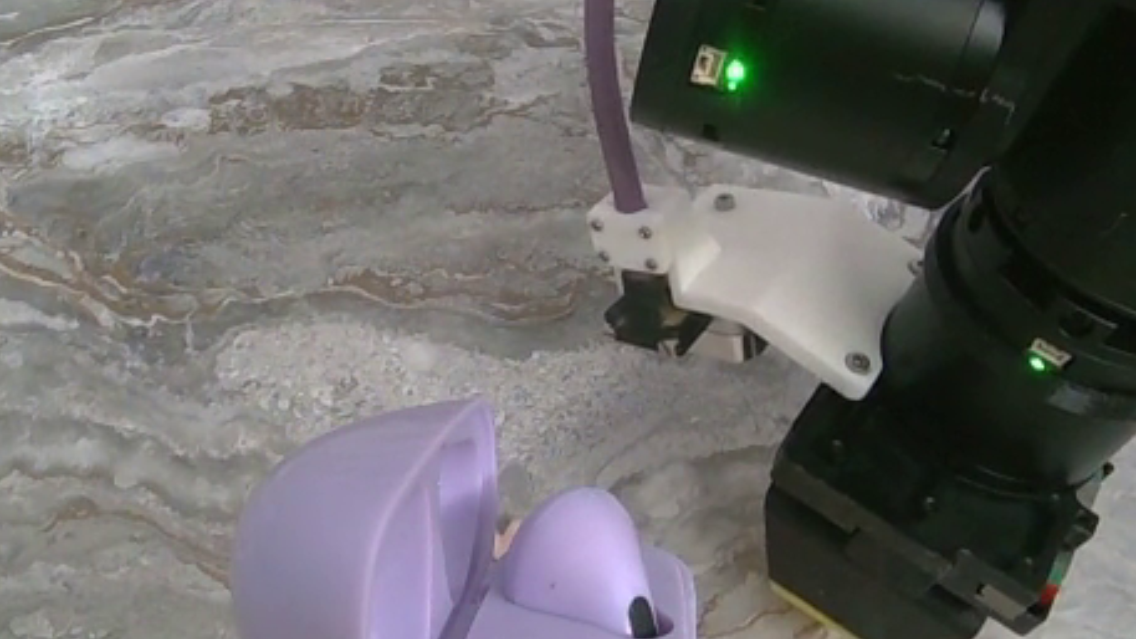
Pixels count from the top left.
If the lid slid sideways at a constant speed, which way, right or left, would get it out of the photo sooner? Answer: left
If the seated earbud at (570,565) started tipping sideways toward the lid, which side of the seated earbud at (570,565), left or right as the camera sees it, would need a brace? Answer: left
